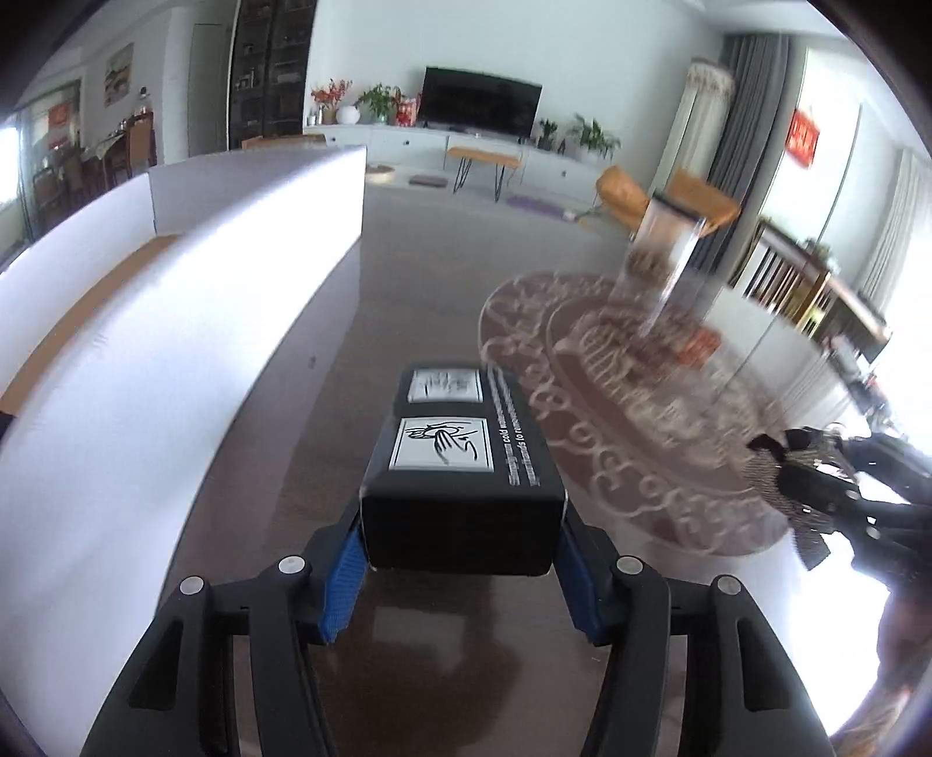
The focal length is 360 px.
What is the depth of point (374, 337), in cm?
24.0
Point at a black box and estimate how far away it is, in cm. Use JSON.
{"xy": [461, 490], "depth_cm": 9.3}
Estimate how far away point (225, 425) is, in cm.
16.2
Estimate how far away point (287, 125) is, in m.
2.129
